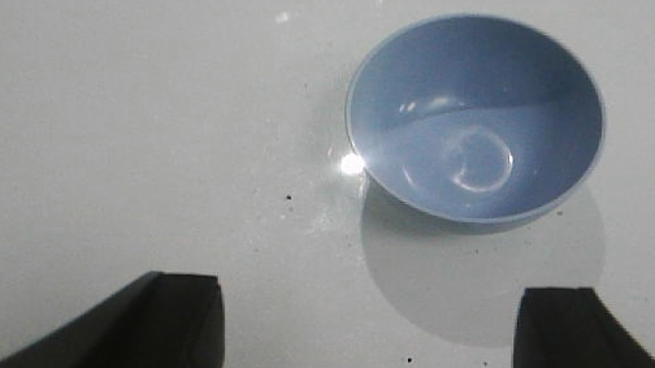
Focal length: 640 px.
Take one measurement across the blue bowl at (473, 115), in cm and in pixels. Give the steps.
Real span ≈ 13.2 cm
Opposite edges: (347, 120), (602, 120)
Apparent span = 602 - 347 = 255 px
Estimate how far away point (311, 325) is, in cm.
33.6
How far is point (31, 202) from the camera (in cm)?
37.9
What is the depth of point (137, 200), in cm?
37.6
